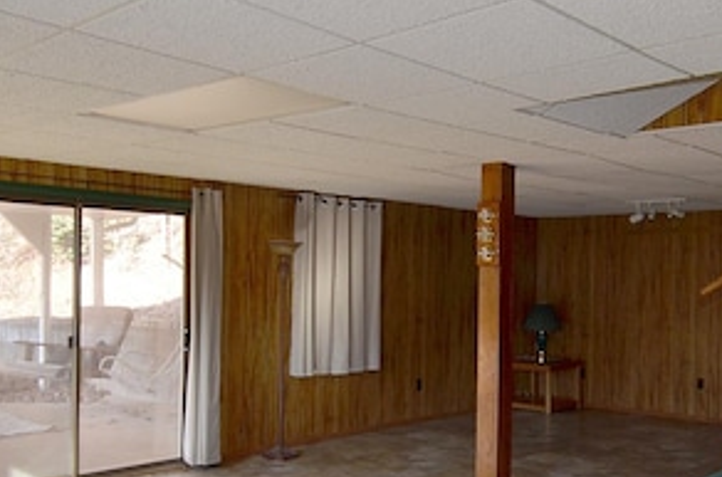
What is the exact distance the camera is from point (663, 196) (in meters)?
7.21

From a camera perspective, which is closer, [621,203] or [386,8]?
[386,8]

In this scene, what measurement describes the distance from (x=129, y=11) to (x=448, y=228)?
7.01 metres

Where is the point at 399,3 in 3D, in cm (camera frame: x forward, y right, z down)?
(240, 12, -69)

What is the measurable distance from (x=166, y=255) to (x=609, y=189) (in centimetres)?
427

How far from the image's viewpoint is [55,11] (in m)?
2.58

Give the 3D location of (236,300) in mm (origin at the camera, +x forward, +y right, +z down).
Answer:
(7102, -1074, 554)

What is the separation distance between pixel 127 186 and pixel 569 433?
483 centimetres

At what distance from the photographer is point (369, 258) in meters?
8.23

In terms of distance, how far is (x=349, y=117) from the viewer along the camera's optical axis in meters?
4.08

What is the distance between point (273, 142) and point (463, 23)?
2498 mm

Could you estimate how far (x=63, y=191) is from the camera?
6052mm

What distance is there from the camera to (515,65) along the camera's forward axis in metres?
3.03

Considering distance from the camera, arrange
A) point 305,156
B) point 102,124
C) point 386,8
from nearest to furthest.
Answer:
point 386,8 → point 102,124 → point 305,156

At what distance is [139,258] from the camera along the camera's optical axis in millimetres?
8693

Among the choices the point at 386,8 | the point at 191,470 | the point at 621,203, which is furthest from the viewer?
the point at 621,203

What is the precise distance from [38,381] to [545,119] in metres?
6.67

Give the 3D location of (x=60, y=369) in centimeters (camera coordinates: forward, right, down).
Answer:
(838, -304, 136)

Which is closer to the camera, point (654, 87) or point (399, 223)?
point (654, 87)

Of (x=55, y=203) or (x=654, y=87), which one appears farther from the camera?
(x=55, y=203)

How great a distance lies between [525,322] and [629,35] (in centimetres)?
713

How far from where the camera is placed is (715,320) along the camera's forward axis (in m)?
8.49

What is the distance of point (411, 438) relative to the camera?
783 centimetres
